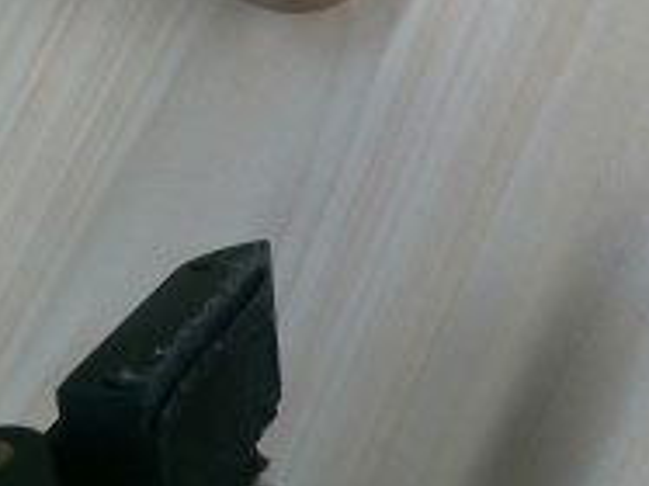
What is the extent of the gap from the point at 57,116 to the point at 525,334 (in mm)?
110

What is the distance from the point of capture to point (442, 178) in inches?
6.04

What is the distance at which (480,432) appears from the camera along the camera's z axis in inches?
5.79

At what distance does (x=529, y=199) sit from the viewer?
14.9 cm

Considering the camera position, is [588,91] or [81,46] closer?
[588,91]

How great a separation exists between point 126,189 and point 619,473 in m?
0.12

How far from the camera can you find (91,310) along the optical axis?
0.554 ft

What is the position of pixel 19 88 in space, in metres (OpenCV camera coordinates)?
(-0.064, -0.033, 0.178)

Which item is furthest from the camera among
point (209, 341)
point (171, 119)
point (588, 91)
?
point (171, 119)

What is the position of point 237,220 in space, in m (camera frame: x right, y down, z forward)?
(-0.017, -0.005, 0.163)

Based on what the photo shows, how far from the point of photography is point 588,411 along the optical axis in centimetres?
14.2

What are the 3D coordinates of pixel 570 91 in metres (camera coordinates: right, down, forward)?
(0.051, -0.031, 0.149)

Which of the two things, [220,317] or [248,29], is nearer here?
[220,317]

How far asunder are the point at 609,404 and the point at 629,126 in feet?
0.18

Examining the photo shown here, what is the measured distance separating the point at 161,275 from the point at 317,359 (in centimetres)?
3.7

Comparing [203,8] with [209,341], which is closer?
[209,341]

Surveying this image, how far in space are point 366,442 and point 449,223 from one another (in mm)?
47

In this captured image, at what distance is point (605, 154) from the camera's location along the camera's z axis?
5.74 inches

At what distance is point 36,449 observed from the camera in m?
0.07

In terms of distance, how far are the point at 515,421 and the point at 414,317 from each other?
0.03 m

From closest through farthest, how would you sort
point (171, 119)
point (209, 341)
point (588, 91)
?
point (209, 341) → point (588, 91) → point (171, 119)

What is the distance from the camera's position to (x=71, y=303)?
17.0cm

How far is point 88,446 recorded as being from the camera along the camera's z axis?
7.2 centimetres
